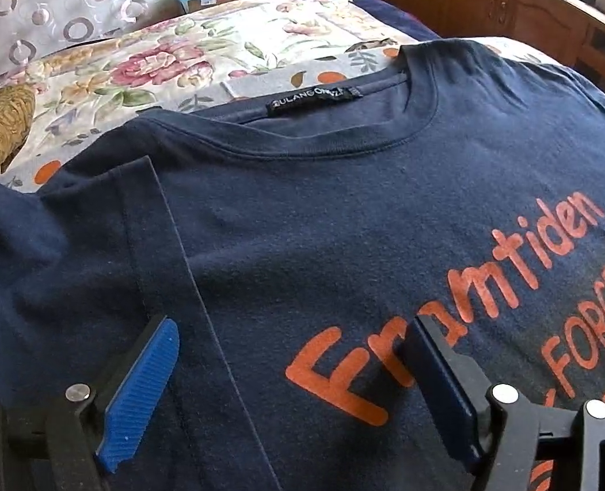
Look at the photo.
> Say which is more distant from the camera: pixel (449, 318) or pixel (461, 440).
Comparing how far pixel (449, 318) and pixel (461, 440) are from the camera, the farther is pixel (449, 318).
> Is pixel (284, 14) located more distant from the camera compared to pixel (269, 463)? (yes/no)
yes
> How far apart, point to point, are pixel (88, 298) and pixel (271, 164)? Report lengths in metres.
From pixel (88, 298) to pixel (271, 164) it is 0.102 m.
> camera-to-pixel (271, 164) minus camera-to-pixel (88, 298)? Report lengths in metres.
The camera's distance to pixel (271, 164) is greater than its distance to pixel (88, 298) by 0.048 m.
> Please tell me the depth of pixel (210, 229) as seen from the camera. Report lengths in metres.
The camera sees pixel (210, 229) at a depth of 0.143 m.
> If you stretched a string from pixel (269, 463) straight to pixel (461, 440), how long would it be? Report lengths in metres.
Straight-line distance, pixel (269, 463) to pixel (461, 440): 0.057 m.
